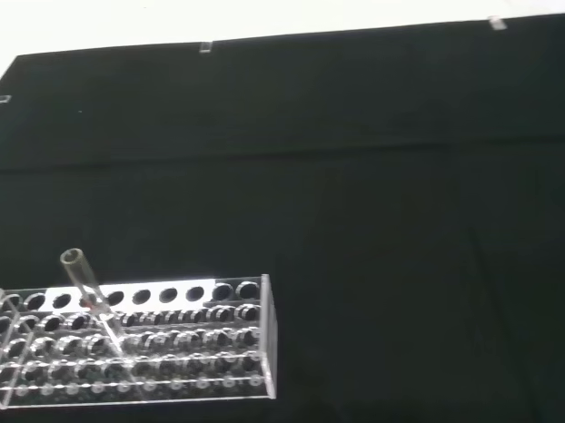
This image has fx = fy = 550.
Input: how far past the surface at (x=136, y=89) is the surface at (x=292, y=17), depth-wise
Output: 0.231 m.
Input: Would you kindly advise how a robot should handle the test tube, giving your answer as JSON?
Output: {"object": "test tube", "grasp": "hold gently near the upper end", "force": "light", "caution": "lift it out along its tilt so that it doesn't knock against the holes"}
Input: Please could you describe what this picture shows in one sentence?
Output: A clear rack with rows of round holes stands on a black surface, with a single transparent tube leaning in it.
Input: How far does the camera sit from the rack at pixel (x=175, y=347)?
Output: 0.488 m.
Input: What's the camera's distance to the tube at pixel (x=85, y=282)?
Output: 0.433 m.
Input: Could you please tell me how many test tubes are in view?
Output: One test tube
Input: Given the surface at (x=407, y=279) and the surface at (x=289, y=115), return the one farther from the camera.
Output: The surface at (x=289, y=115).
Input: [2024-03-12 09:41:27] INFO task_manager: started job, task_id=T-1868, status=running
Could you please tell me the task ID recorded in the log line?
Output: T-1868
